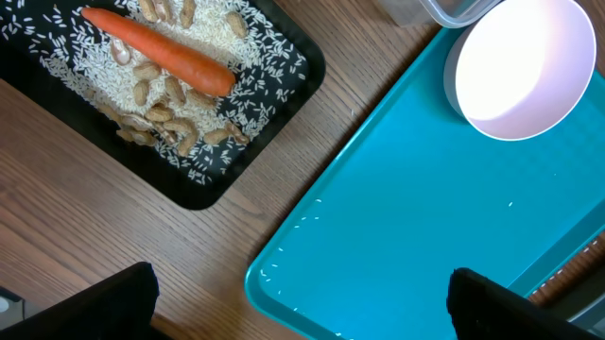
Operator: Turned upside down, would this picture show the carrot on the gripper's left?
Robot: no
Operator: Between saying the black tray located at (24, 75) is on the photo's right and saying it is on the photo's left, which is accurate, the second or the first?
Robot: the second
